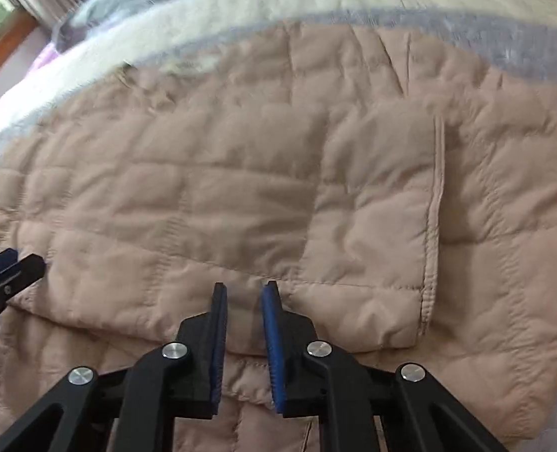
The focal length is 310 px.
- The surface at [361, 271]: how much farther than the surface at [131, 388]?
a) 0.043m
b) 0.067m
c) 0.164m
d) 0.105m
- b
- How far back from the lens is the surface at [80, 64]?
a) 0.825m
b) 0.383m
- b
- How much farther off is the surface at [249, 24] than the surface at [384, 208]?
a) 0.088m
b) 0.151m
- b
- Need depth of the surface at [287, 196] from the camera.
a) 0.147m
b) 0.099m
- a
- From the camera, how far is the surface at [239, 75]?
a) 0.152m
b) 0.222m
- b
